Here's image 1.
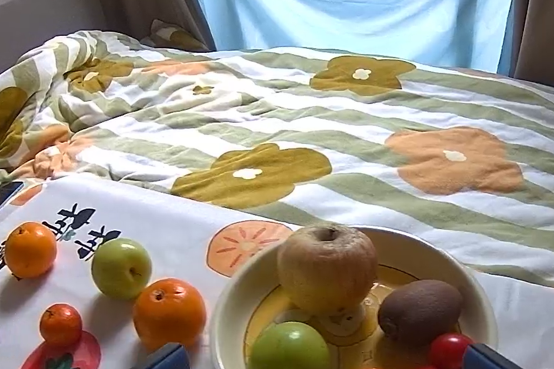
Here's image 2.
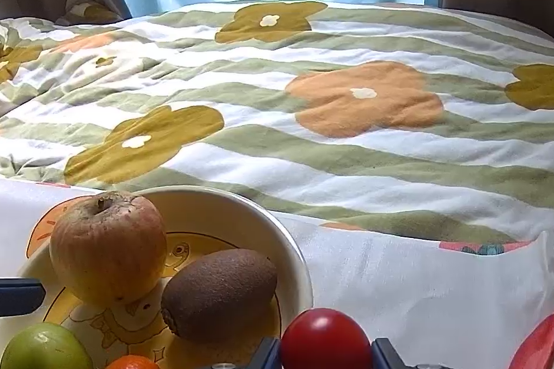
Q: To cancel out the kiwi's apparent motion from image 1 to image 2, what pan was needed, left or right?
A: left
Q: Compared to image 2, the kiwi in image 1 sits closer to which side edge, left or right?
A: right
